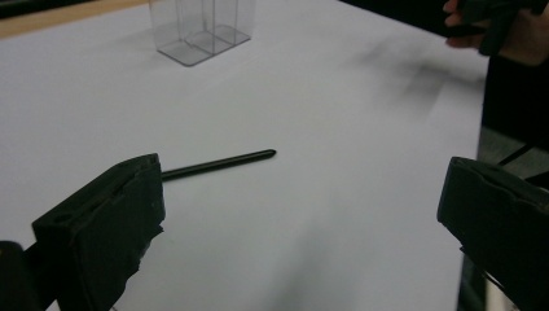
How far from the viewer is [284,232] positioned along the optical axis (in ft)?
0.662

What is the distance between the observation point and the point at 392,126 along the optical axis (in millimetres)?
310

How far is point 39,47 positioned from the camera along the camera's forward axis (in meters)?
0.315

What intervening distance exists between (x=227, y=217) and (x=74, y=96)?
198 millimetres

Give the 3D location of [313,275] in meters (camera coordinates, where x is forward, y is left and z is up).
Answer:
(0.184, -0.026, -0.078)

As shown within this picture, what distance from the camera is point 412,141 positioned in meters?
0.297

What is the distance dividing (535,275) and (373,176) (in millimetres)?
195

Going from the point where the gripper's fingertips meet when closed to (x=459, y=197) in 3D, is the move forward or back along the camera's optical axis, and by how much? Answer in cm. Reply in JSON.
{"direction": "back", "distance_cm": 3.5}

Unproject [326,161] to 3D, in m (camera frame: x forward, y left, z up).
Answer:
(0.258, -0.048, -0.005)

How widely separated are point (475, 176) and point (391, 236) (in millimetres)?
154

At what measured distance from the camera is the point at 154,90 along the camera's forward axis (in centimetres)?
29.2

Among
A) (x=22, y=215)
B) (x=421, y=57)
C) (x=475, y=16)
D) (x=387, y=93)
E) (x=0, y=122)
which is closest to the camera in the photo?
(x=22, y=215)

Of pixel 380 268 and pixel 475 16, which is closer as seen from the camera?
pixel 380 268

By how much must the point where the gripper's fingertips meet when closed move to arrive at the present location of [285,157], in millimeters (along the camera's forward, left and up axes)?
(140, 0, 6)

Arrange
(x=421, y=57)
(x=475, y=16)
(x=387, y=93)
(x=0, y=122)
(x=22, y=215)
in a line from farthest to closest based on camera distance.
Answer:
(x=421, y=57), (x=387, y=93), (x=475, y=16), (x=0, y=122), (x=22, y=215)

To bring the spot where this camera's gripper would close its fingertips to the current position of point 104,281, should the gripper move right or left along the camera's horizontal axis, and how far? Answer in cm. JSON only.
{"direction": "left", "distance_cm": 4.6}

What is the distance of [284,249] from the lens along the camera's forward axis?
7.58 inches

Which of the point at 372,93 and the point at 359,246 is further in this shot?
the point at 372,93

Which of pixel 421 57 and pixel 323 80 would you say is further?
pixel 421 57

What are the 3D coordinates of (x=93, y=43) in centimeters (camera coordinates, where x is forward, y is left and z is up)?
(33.8, 22.0, 13.6)

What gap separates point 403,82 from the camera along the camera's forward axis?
0.382 m

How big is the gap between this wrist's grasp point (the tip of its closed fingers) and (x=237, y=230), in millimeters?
101

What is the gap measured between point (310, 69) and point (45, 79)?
0.957ft

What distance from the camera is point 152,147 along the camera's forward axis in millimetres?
238

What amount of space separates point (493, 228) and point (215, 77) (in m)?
0.303

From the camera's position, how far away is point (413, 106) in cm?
34.4

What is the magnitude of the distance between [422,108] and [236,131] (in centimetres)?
23.5
